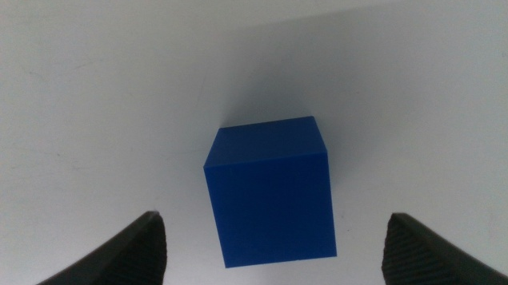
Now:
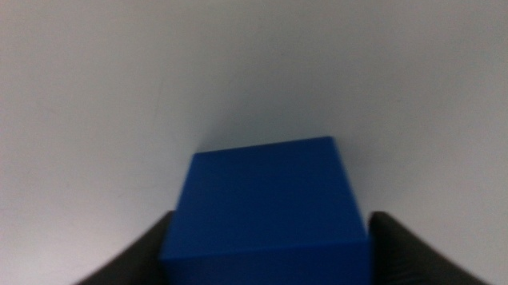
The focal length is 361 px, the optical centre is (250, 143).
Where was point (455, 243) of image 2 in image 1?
[410, 210]
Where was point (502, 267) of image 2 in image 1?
[449, 233]
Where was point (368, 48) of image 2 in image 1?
[340, 62]
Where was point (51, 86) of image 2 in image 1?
[126, 82]
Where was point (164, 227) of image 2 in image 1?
on the gripper
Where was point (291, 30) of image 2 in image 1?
[290, 49]
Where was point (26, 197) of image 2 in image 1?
[93, 166]
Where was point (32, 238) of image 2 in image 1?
[90, 202]
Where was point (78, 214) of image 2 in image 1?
[129, 181]
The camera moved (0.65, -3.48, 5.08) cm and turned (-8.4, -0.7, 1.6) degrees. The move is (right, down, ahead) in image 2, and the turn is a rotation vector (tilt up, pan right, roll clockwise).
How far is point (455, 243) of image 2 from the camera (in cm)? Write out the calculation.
Match in image 1: (410, 210)
Lens distortion: small
Corrected for the turn = (410, 210) rotated by (8.4, 0.7, -1.6) degrees = (414, 152)
Disparity in y = 152 - 243 = -91 px
Pixels from centre = 152 - 143 = 9 px
Depth = (focal length * move down - pixels from centre * move ahead) / disparity = (361 * (-3.48) - 9 * 5.08) / (-91) = (-1256.28 - 45.72) / (-91) = -1302 / (-91) = 14.3 cm
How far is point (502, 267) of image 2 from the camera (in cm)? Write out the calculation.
Match in image 1: (449, 233)
Lens distortion: small
Corrected for the turn = (449, 233) rotated by (8.4, 0.7, -1.6) degrees = (452, 173)
Disparity in y = 173 - 267 = -94 px
Pixels from centre = 173 - 143 = 30 px
Depth = (focal length * move down - pixels from centre * move ahead) / disparity = (361 * (-3.48) - 30 * 5.08) / (-94) = (-1256.28 - 152.4) / (-94) = -1408.68 / (-94) = 15.0 cm
